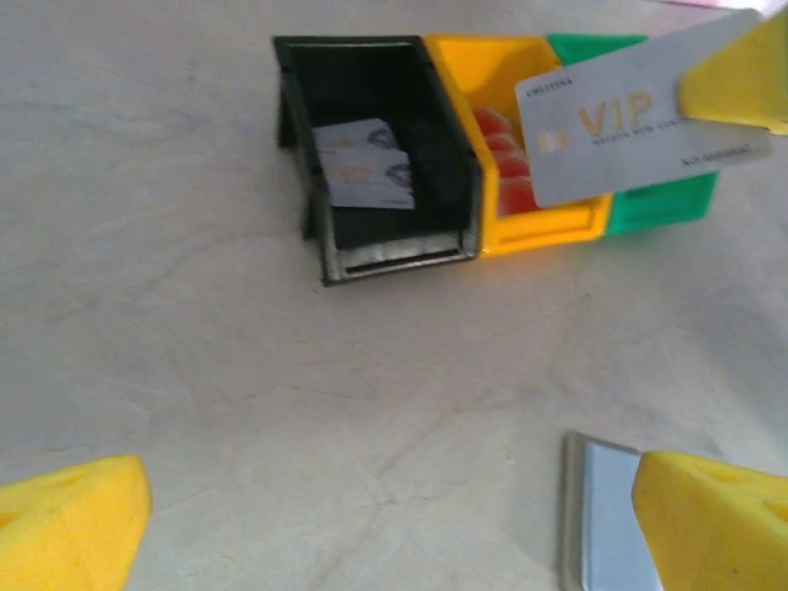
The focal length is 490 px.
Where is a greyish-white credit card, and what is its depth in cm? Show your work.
Position in the image: (606, 129)
Opposite edges: (631, 45), (665, 182)
Span in pixels = √((665 − 631)² + (182 − 45)²) = 141 px
True span ≈ 5.5 cm
Depth = focal length × true span ÷ span in pixels = 490 × 5.5 ÷ 141 = 19.1 cm
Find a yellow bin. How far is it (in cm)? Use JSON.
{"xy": [480, 68], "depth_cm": 42.6}
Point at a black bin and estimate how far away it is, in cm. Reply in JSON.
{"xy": [335, 79], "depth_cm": 38.8}
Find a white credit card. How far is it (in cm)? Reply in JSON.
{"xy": [365, 177], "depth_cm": 40.0}
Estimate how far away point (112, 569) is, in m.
0.082
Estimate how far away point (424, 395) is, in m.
0.340
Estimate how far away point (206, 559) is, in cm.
27.0
